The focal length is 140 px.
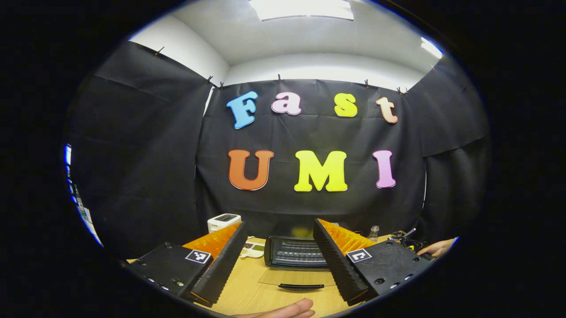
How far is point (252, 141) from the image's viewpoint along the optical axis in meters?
0.941

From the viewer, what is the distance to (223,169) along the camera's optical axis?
0.915 metres

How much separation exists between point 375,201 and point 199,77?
1.777 metres

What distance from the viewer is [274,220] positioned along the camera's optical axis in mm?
827

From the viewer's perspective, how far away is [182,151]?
781mm

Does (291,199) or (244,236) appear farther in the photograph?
(291,199)

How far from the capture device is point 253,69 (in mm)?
1579

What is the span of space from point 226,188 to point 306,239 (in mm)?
666

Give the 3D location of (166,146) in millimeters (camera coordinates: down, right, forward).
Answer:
(-106, -722, 667)

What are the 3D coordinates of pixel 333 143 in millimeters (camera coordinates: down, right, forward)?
(-135, 341, 889)

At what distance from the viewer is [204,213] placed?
0.874 metres

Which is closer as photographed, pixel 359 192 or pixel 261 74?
pixel 359 192

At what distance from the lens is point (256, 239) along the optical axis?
2.344 feet

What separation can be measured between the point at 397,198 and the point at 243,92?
1.540 meters

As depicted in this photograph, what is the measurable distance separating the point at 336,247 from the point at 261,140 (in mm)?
906

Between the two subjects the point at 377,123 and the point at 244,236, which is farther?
the point at 377,123

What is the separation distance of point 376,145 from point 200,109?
54.46 inches

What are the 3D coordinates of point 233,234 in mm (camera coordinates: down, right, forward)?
(77, -44, 109)

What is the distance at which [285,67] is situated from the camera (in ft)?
5.016

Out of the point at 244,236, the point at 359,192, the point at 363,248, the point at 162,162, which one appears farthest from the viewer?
the point at 359,192

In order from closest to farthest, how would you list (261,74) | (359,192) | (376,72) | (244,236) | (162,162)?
1. (244,236)
2. (162,162)
3. (359,192)
4. (376,72)
5. (261,74)

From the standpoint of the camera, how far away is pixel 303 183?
862mm

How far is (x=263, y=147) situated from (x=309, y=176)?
368 mm
